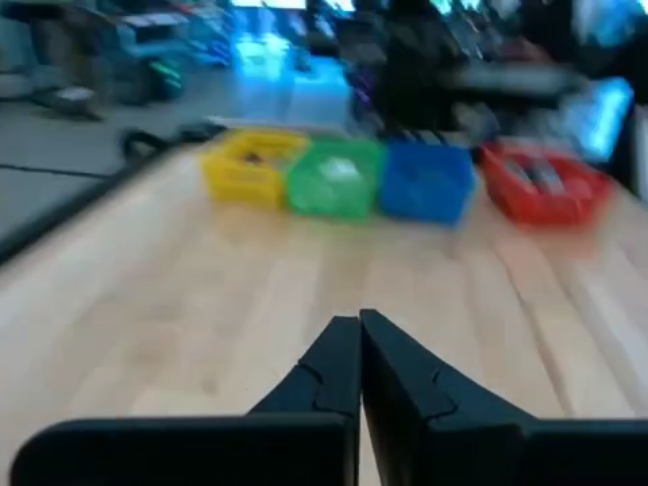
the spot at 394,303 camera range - 397 mm.
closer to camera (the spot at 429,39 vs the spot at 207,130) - The spot at 429,39.
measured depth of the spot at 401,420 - 69 mm.
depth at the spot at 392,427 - 75 mm.
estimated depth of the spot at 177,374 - 311 mm.
